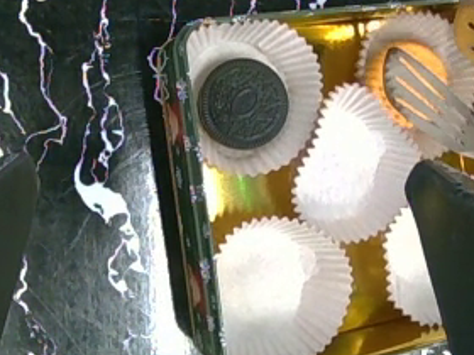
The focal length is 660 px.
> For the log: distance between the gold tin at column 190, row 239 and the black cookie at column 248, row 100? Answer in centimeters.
7 centimeters
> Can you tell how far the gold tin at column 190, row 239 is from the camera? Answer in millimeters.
309 millimeters
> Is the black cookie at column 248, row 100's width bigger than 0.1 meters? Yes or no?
no
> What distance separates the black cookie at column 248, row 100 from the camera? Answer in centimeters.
33 centimeters
